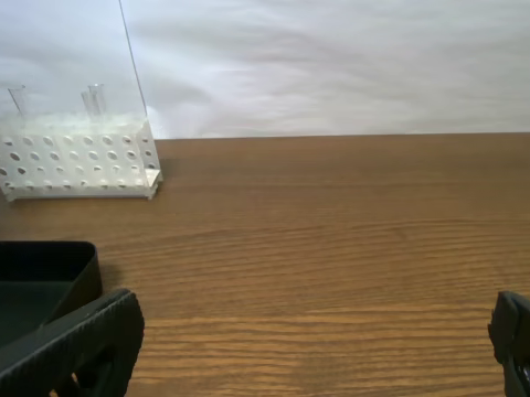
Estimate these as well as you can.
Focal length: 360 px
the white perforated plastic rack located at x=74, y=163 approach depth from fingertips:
32.3 cm.
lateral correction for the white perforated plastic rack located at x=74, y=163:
29.6 cm to the left.
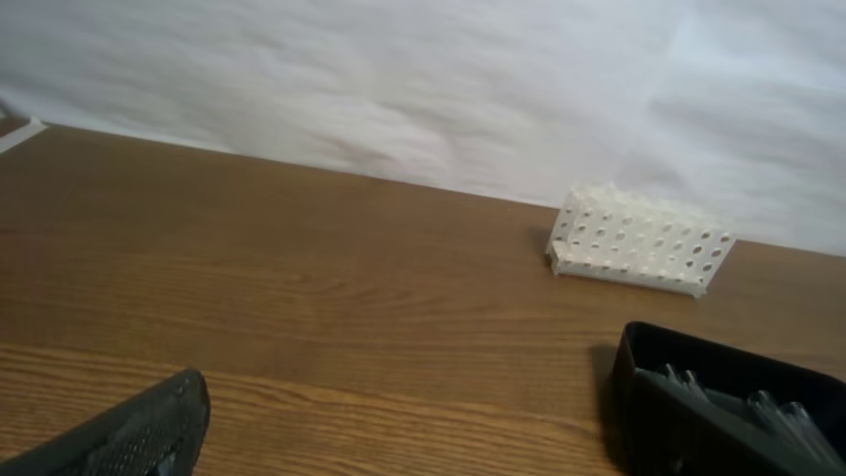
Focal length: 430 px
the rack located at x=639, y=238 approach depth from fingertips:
35.8 cm.
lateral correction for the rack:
22.1 cm to the right.
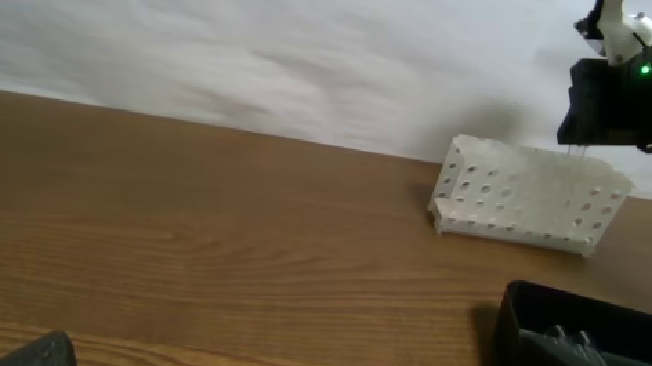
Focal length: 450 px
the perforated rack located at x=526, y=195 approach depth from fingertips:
35.7 cm.
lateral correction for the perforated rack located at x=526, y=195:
22.2 cm to the right.
